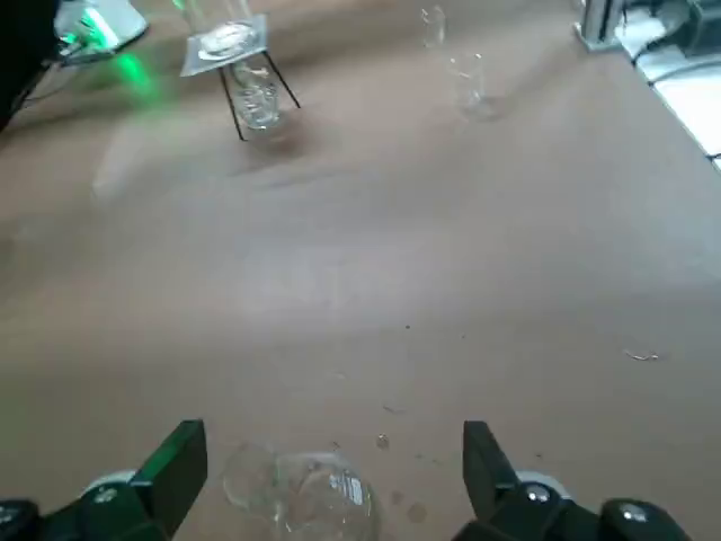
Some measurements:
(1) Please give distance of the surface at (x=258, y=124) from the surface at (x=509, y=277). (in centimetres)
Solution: 48.9 centimetres
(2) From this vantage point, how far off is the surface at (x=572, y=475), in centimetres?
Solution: 33.9 centimetres
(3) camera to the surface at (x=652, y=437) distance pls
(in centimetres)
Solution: 34.1 centimetres
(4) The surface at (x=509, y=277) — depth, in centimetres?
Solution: 45.4 centimetres
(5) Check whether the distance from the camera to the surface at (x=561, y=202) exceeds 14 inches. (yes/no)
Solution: yes
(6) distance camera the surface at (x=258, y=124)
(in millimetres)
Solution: 719 millimetres
